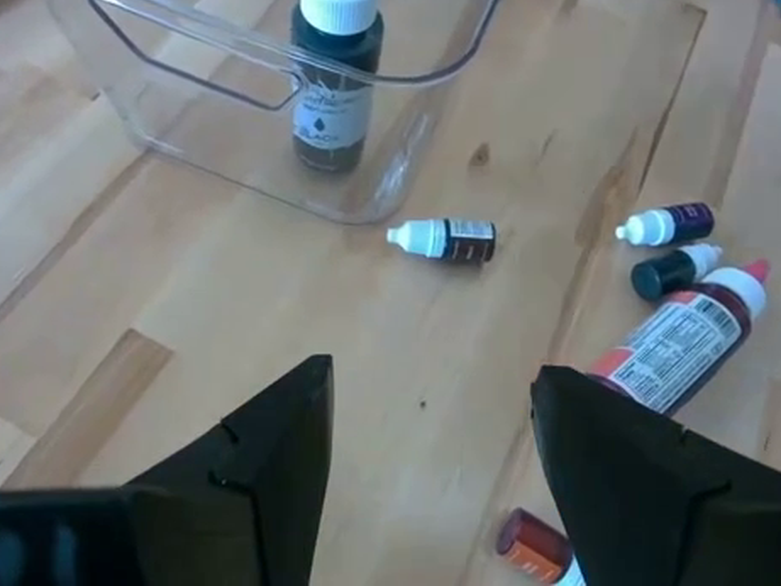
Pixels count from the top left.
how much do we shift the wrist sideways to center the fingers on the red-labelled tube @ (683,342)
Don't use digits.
Right: one hundred ten millimetres.

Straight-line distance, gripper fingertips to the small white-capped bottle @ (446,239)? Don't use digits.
One hundred forty-four millimetres.

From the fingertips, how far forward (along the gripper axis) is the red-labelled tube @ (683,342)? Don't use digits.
One hundred five millimetres.

